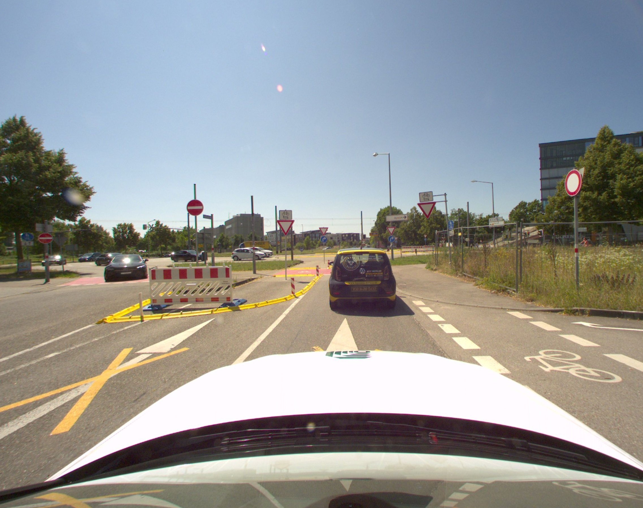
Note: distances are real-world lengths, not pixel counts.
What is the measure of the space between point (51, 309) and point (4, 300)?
4487 millimetres

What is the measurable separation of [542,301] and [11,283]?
83.4 ft

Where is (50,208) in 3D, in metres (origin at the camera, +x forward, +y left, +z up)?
(22.48, 20.34, 3.41)

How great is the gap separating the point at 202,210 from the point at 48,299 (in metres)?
5.88

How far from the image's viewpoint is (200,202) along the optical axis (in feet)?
35.2

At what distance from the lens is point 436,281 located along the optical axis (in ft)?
31.8

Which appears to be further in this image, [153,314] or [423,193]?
[423,193]

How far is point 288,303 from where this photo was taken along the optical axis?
7.67 m

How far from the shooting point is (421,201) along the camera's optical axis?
40.6 ft

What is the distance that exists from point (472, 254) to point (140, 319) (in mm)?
10337

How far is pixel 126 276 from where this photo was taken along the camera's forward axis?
55.2 ft

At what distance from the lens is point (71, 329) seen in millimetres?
5874

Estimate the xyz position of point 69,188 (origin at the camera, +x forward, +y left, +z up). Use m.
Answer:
(26.06, 22.02, 5.73)

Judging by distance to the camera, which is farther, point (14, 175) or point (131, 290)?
point (14, 175)

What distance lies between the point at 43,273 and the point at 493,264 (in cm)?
3243

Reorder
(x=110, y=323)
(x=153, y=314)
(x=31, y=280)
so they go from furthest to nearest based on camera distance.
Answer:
(x=31, y=280) > (x=153, y=314) > (x=110, y=323)

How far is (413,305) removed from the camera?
676 cm

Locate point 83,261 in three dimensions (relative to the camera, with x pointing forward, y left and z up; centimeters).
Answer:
(6977, 5560, -161)

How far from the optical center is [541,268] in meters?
8.56

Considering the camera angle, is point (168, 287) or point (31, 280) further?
point (31, 280)

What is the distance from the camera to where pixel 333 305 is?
627 centimetres

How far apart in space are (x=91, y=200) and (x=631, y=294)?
111 ft

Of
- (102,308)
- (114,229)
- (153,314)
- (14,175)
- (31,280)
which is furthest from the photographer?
(114,229)
